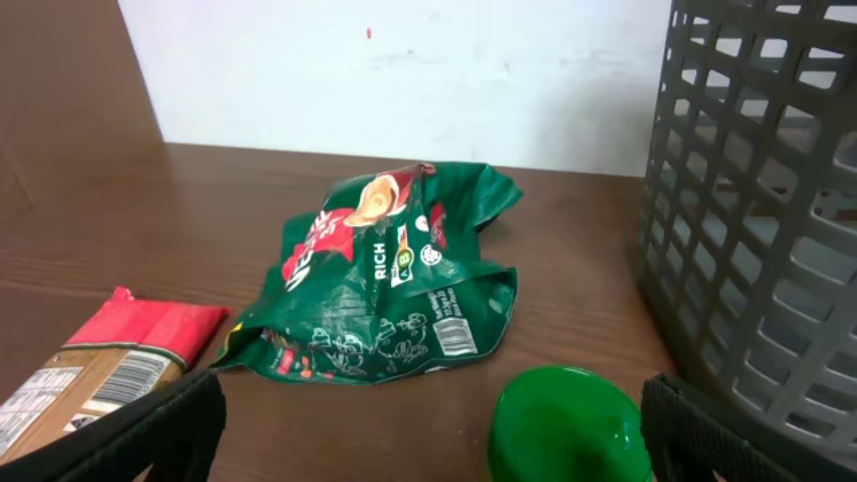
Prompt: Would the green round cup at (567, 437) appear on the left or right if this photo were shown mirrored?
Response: left

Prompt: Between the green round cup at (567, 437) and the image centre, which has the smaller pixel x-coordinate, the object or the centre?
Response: the centre

